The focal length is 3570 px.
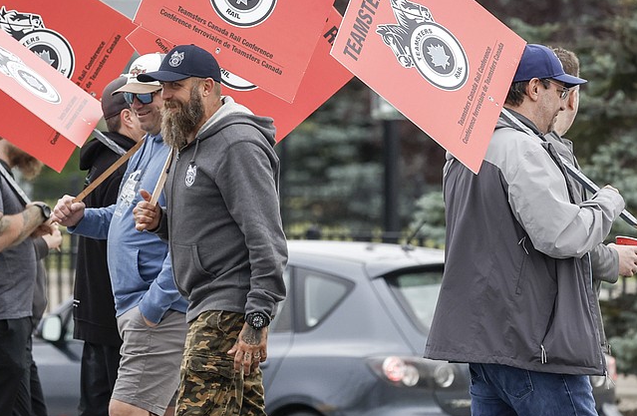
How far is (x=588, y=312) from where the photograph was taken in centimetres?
1165

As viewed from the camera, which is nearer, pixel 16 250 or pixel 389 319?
pixel 16 250

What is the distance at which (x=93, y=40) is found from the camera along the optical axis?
1518 centimetres

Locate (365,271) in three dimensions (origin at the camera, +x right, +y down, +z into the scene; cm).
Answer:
(26, 35, 1974)

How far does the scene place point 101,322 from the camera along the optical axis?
1507 cm

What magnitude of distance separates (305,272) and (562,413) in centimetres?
856

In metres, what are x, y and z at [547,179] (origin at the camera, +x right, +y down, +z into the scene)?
(0.74, -0.09, 11.46)

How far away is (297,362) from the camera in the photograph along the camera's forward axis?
63.7ft

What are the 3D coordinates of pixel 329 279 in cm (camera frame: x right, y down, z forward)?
(6, 40, 1991)

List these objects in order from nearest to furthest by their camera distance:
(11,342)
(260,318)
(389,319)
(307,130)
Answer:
(260,318)
(11,342)
(389,319)
(307,130)

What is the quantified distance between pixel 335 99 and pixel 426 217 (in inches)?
1302

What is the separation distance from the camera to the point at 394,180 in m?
32.4

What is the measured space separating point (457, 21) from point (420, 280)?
7934mm

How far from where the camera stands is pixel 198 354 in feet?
41.6

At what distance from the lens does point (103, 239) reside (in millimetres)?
15079

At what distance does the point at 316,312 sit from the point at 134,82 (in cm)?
632

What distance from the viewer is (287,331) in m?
19.8

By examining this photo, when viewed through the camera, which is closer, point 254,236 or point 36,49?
point 254,236

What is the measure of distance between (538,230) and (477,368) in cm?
75

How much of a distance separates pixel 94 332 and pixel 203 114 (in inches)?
89.6

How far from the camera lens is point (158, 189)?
13679 mm

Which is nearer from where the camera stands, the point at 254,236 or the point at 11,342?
the point at 254,236

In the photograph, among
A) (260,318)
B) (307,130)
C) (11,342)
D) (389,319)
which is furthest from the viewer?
(307,130)
